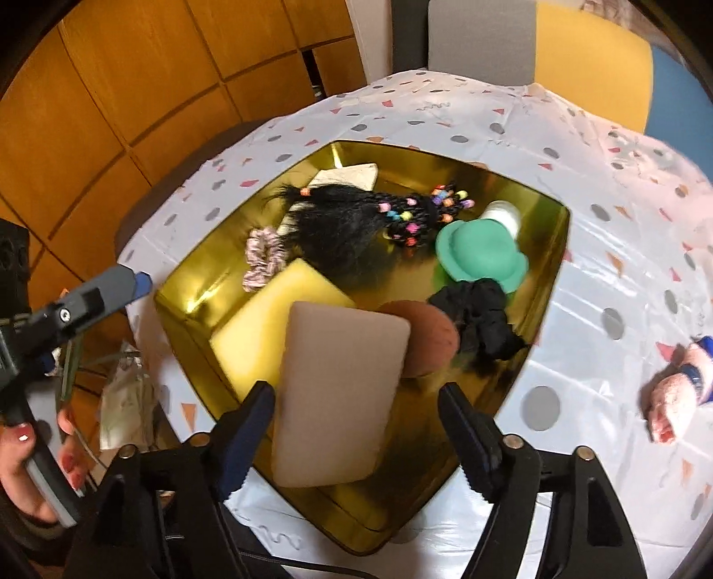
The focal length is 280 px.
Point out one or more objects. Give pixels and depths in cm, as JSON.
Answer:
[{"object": "shallow gold tray", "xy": [550, 285], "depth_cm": 13.6}, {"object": "ruffled pink scrunchie", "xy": [263, 258], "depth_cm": 25.9}, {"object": "white cap", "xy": [501, 214], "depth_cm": 18.6}, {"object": "cream cloth", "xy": [351, 174], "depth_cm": 26.3}, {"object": "crumpled black fabric", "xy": [483, 321], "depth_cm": 14.5}]

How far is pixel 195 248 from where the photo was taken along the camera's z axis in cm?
23.2

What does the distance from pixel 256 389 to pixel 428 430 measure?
0.114 metres

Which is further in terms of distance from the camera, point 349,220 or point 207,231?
point 207,231

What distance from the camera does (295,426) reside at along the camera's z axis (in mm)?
116

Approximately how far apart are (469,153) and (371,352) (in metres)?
0.325

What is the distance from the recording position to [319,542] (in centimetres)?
13.2

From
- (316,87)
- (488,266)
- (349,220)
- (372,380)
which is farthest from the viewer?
(316,87)

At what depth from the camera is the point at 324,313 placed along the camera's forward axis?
0.117 meters

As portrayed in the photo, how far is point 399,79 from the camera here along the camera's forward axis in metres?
0.568

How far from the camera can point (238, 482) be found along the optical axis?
0.227 ft

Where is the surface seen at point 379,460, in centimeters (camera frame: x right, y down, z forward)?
(1.6, 9.5, 15.5)

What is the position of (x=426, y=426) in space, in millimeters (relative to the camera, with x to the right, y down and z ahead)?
(46, 74, 161)

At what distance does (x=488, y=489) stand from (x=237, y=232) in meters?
0.292

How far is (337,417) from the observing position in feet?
0.400

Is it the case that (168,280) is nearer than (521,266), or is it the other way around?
(521,266)

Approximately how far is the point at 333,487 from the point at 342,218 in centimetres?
19.2

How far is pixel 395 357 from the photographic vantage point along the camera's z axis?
0.425ft
